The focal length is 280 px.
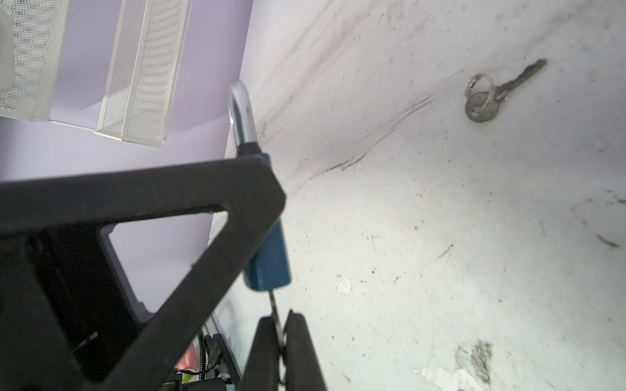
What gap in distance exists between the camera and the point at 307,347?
8.0 cm

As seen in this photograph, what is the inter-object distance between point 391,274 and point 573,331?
0.091 m

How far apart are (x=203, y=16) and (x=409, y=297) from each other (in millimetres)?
608

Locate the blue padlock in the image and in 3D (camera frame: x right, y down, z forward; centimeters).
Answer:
[269, 255], at (-1.2, 1.5, 7.8)

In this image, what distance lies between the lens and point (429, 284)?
18.9 cm

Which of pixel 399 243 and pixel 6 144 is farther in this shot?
pixel 6 144

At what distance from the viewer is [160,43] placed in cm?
38.8

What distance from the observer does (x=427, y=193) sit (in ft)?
0.643

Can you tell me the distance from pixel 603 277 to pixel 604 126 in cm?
5.8

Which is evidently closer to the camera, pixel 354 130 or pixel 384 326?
pixel 384 326

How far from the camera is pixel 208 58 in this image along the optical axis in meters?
0.559

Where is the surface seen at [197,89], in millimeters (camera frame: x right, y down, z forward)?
(-247, -211, 557)

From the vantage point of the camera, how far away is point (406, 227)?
20.6cm

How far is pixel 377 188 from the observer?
0.230 m

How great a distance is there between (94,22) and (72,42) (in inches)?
2.02

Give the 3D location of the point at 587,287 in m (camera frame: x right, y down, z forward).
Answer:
(0.111, 0.034, 0.135)

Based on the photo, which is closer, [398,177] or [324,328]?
[398,177]

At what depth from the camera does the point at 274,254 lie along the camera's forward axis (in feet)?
0.257

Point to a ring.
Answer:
[485, 96]

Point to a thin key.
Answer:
(274, 307)
